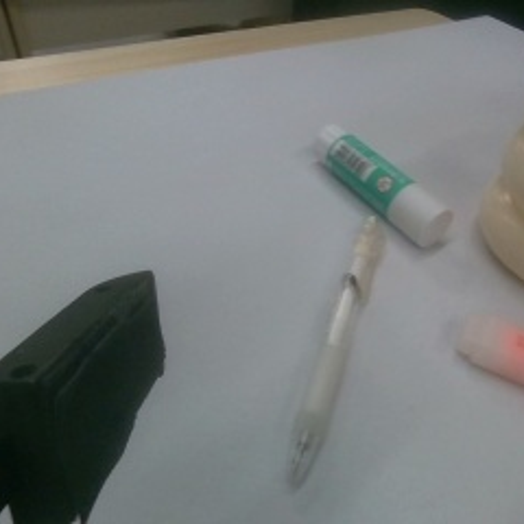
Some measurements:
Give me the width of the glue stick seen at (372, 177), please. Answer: It measures about 2.5 centimetres.
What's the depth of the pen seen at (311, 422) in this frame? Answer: I'd estimate 17.8 centimetres.
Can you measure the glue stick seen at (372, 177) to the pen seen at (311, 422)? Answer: I'd say 14.2 centimetres.
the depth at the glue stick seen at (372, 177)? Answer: Around 26.5 centimetres.
